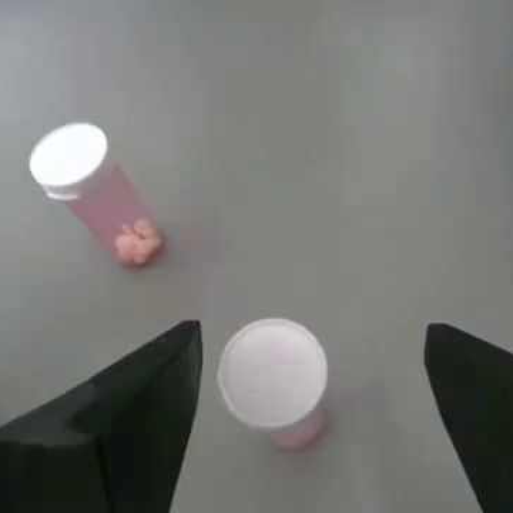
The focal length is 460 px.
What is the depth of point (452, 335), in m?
0.096
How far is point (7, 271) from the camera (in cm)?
19.8
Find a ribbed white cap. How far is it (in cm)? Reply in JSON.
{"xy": [69, 151], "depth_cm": 14.5}
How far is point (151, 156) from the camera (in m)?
0.219
